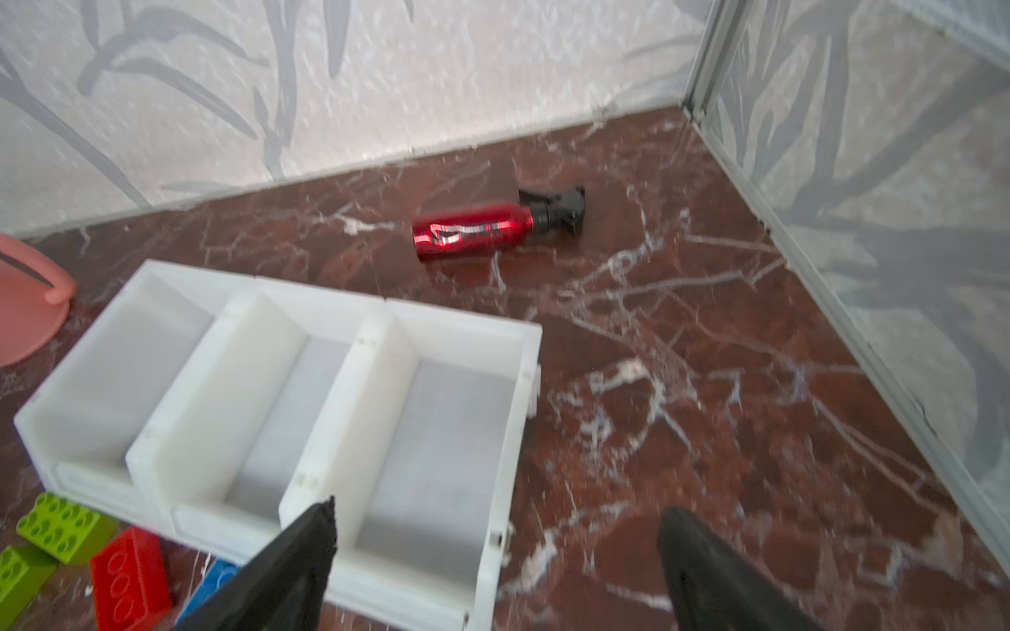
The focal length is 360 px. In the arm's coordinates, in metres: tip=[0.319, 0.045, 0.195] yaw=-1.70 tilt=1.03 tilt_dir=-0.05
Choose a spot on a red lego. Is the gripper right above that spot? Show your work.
Red lego: pixel (128, 566)
Spot straight below the gripper: (524, 541)
Error right in the image ≈ -0.285 m
Error up in the image ≈ -0.011 m
Image right, in the arm's axes = (cos(yaw), sin(yaw)) = (cos(-1.70), sin(-1.70)) = (-0.129, -0.992)
Image up, in the arm's axes = (-sin(yaw), cos(yaw)) = (0.992, -0.129)
Move = error right · image right + error up · image up = -0.285 · (-0.129, -0.992) + (-0.011) · (0.992, -0.129) = (0.026, 0.284) m
New position = tip + move = (0.319, 0.045) + (0.026, 0.284) = (0.345, 0.329) m
Distance to move = √(0.026² + 0.284²) = 0.285 m
Lined up (within 0.02 m)? 0.285 ≥ 0.02, so no
